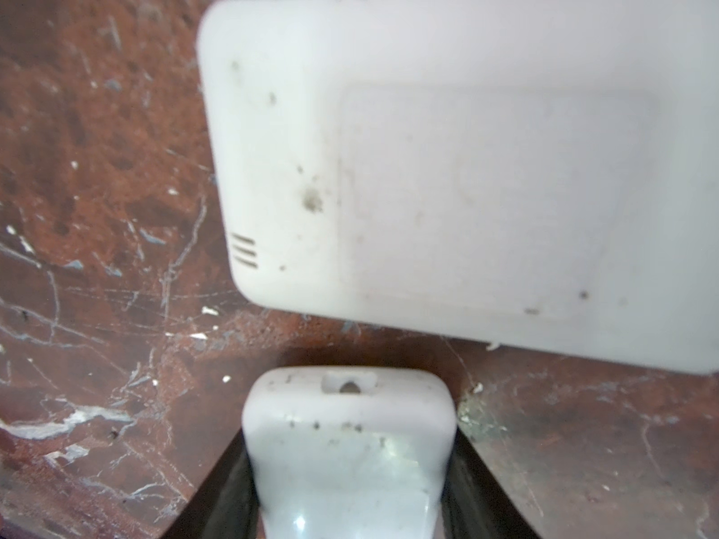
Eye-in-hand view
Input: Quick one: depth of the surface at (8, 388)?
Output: 12.9 cm
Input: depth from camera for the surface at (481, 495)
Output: 7.3 cm
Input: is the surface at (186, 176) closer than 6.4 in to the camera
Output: Yes
